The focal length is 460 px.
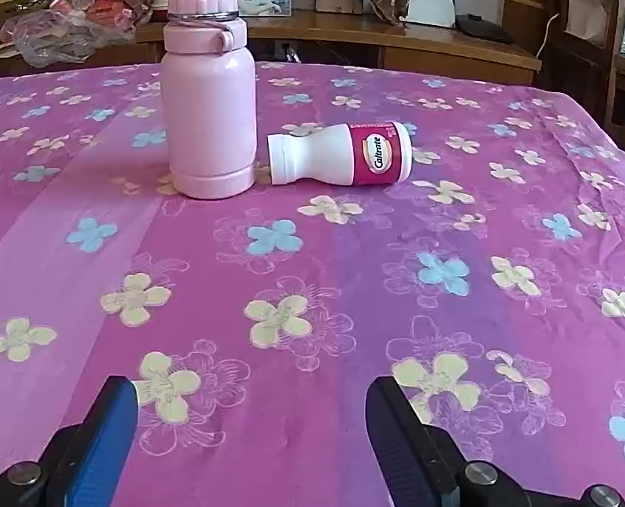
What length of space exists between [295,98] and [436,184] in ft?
0.790

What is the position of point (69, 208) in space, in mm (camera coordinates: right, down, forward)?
(-187, -37, 314)

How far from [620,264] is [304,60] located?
1285 millimetres

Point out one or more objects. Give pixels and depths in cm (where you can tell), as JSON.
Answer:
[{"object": "wooden chair", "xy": [619, 43]}, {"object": "magenta Caltrate label", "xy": [381, 153], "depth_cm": 33.3}, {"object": "upright pale pink flask", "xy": [209, 88], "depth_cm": 28.1}, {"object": "pink flowered tablecloth", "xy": [28, 235], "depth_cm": 28.4}]

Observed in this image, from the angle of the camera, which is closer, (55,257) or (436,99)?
(55,257)

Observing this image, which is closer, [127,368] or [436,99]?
[127,368]

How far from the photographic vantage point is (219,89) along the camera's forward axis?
284 mm

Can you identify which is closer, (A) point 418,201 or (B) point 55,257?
(B) point 55,257

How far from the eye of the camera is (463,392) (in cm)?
20.8

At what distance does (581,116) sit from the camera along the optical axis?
0.614 metres

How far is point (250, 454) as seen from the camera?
175 mm

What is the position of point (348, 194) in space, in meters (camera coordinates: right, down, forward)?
(0.028, -0.046, 0.349)

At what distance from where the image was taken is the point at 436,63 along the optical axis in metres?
1.310

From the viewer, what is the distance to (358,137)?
13.05 inches

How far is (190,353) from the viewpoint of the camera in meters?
0.216

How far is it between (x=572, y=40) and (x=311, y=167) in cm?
148.8

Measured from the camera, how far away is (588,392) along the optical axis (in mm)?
209

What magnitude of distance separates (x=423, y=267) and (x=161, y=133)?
0.978 feet
